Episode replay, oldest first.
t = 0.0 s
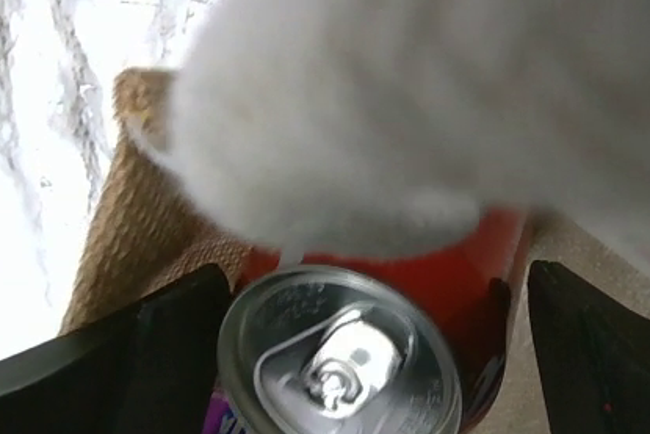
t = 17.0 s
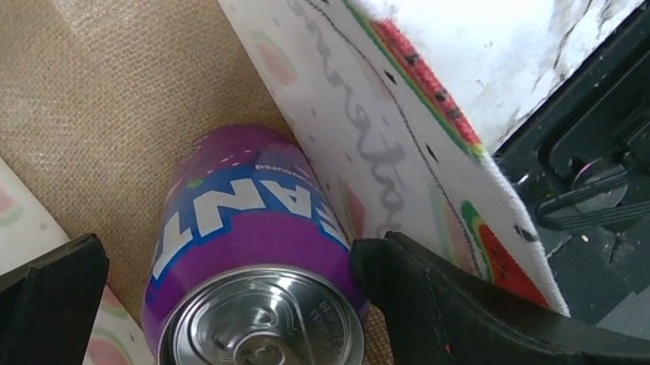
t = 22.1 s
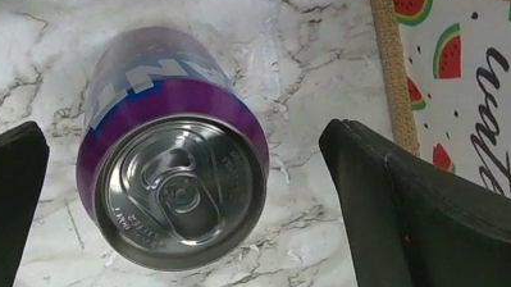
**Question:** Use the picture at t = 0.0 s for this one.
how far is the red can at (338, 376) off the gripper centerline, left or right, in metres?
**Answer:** 0.007m left.

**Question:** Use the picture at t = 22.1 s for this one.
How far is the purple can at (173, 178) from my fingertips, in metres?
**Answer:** 0.015m.

